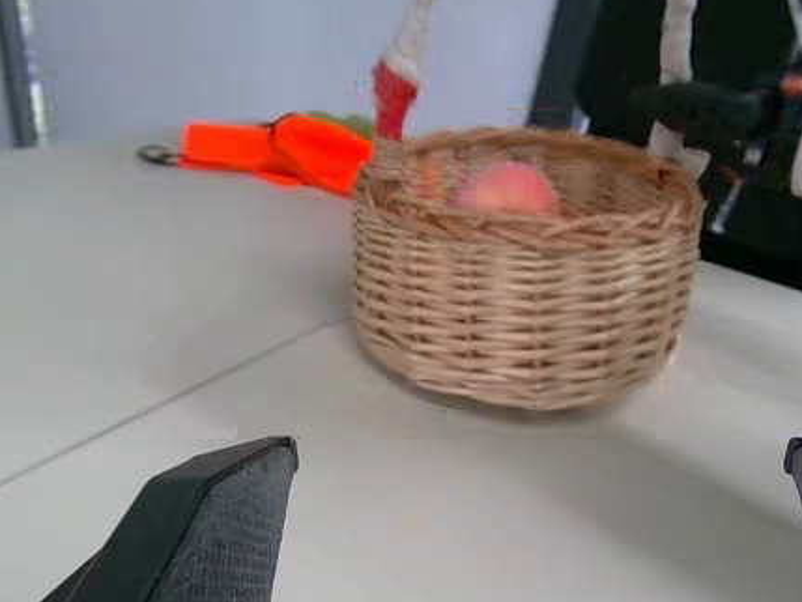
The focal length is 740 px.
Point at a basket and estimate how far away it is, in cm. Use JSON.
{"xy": [541, 315], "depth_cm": 34.5}
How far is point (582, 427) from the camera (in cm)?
39.1
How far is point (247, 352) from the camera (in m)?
0.402
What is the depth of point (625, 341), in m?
0.369
